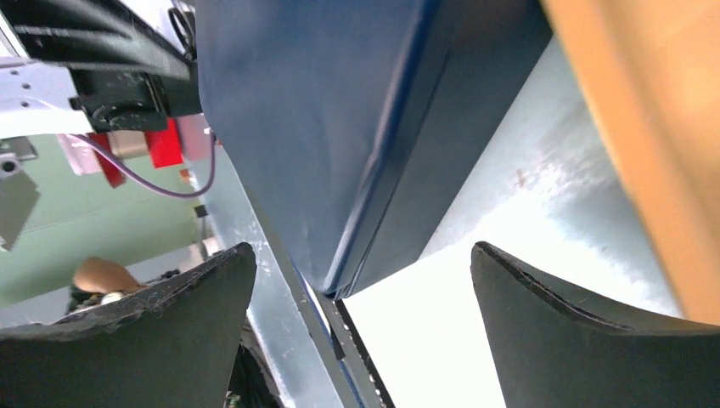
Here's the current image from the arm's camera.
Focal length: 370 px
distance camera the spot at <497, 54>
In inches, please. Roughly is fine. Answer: Approximately 5 in
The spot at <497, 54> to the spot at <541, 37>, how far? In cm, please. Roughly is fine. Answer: Approximately 2 cm
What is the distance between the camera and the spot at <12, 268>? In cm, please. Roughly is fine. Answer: Approximately 152 cm
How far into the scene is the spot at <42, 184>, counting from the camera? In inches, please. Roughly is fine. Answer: Approximately 51 in
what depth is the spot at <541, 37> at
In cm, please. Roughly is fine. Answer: Approximately 12 cm
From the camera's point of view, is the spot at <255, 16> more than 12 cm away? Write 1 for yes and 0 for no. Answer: 1
